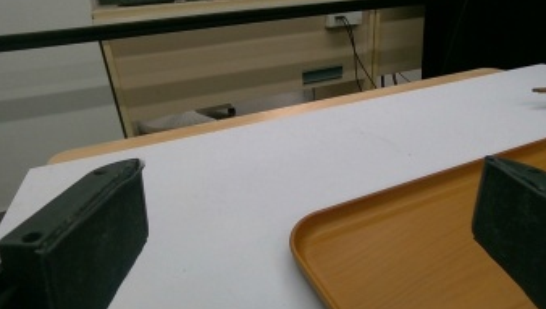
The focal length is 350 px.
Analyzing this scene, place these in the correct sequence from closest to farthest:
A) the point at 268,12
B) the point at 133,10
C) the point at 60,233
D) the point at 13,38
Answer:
the point at 60,233 < the point at 13,38 < the point at 268,12 < the point at 133,10

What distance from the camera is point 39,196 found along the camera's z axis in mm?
322

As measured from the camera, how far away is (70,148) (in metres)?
1.284

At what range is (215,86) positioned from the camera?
1.451m

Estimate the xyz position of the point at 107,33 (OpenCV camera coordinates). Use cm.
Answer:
(-45.7, -33.4, 95.6)

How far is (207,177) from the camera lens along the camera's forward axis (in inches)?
13.16

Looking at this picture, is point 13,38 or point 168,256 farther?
point 13,38

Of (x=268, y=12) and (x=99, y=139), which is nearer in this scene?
(x=268, y=12)

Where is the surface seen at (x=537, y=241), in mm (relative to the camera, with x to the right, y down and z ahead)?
(57, 19, 76)

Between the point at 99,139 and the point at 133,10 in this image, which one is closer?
the point at 133,10

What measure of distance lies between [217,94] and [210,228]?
4.125ft

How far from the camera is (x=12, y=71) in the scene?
113.6 centimetres

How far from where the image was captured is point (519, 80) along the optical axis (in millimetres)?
544

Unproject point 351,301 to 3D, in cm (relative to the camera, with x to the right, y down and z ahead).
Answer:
(4.3, 8.0, 19.1)

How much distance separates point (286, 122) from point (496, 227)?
1.206 feet

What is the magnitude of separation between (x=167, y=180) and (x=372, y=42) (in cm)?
150.2

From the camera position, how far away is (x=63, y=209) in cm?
6.7

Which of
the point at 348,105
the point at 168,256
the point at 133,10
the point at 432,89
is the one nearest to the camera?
the point at 168,256

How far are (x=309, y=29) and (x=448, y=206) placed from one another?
4.444 ft

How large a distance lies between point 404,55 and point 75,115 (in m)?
1.476

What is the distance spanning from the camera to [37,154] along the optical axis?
1250 mm

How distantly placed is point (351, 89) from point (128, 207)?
1.729 m

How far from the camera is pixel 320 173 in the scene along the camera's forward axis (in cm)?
32.3
